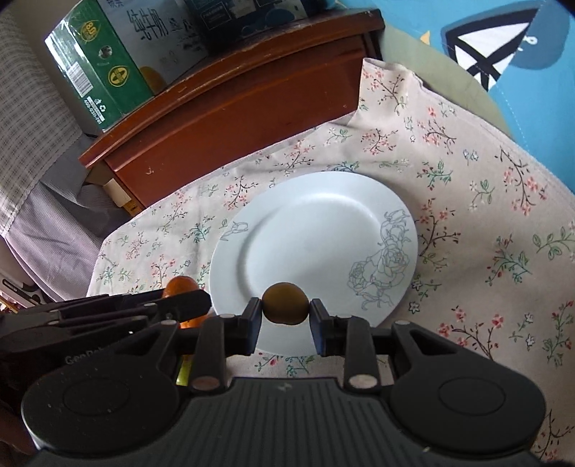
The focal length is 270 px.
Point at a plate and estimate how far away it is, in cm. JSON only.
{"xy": [309, 252], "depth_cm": 25.5}
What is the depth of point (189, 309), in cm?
16.3
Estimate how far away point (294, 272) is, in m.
0.25
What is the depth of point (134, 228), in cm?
42.9
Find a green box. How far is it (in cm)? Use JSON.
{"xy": [97, 72], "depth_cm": 23.9}
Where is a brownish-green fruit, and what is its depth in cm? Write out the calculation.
Position in the image: (285, 304)
Endpoints: (285, 282), (285, 324)
Size in the image = 324 - 282 = 42 px
Physical size ≈ 2.3 cm
Depth = focal length * physical size / size in the image = 270 * 2.3 / 42 = 14.8 cm
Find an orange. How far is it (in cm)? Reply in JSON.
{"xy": [182, 286], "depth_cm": 18.1}
